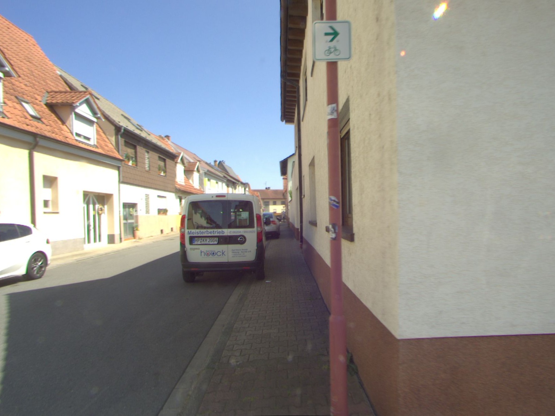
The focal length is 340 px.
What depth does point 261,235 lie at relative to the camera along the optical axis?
7.14 meters

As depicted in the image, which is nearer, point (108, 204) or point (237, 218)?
point (237, 218)

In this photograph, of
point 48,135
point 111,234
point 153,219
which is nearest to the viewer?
point 48,135

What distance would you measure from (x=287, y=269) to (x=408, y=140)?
678 centimetres

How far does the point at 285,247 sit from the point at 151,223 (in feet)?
40.4

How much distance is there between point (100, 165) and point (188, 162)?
19758 mm

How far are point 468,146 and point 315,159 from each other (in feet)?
16.1

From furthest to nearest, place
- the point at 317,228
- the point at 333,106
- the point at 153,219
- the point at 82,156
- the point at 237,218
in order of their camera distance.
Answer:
the point at 153,219
the point at 82,156
the point at 237,218
the point at 317,228
the point at 333,106

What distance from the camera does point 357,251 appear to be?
2995mm

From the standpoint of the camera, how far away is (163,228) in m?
25.0

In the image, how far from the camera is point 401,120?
79.7 inches

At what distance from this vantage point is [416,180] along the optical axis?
201cm

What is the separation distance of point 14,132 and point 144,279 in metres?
7.38

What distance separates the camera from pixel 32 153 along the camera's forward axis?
1219 centimetres

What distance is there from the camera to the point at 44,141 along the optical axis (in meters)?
12.6

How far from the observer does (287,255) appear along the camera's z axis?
11.2 meters

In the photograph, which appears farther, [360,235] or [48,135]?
[48,135]

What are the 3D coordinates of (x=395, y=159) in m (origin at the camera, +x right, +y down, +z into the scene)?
(0.74, -0.29, 2.10)

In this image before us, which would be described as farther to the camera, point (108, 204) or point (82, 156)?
point (108, 204)

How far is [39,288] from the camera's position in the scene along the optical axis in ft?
23.9

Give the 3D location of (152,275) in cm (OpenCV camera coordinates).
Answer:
(-298, 156, 827)

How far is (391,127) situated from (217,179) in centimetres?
4214

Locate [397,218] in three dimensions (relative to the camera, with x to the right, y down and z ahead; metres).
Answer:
(0.74, 0.06, 2.07)
